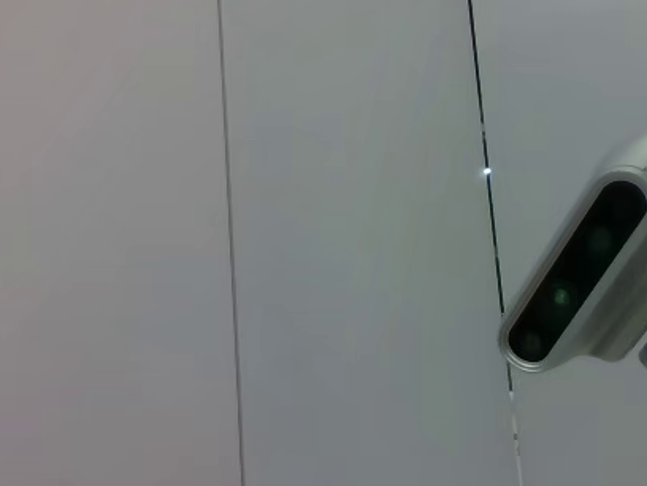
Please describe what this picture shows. A silver device with rounded ends and a dark glossy front sticks in from the right, in front of plain grey panels separated by thin seams.
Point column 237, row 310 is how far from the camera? 594 millimeters
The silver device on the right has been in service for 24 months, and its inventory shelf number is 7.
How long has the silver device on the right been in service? It has been in service for 24 months.
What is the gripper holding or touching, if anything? Nothing that can be seen
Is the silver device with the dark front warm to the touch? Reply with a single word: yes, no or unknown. Unknown
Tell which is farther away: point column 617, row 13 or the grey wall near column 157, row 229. point column 617, row 13
